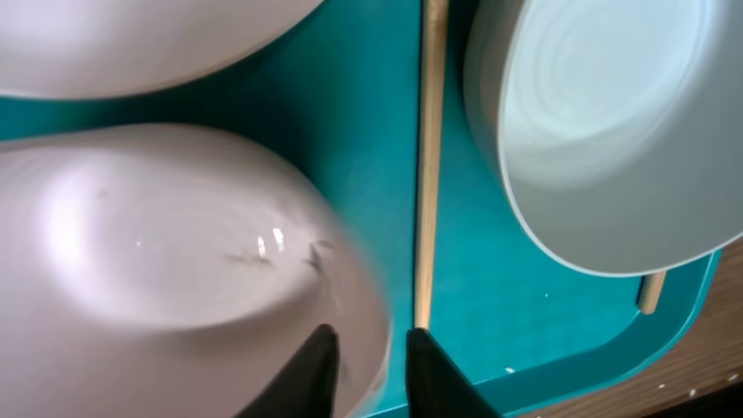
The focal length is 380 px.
Operator: How far in the gripper's pointing direction does the chopstick at pixel x=430, y=57 lie beyond the fingertips?
A: 41 cm
B: 21 cm
C: 6 cm
D: 11 cm
Robot: C
Operator: Work out how much the end effector should move sideways and vertically to point at the chopstick at pixel x=430, y=57.
A: 2 cm to the right, then 6 cm down
B: 2 cm to the right, then 6 cm up
Robot: B
Operator: fingertips to the white plate at pixel x=179, y=261 under 4.9 cm?
A: No
B: Yes
Robot: A
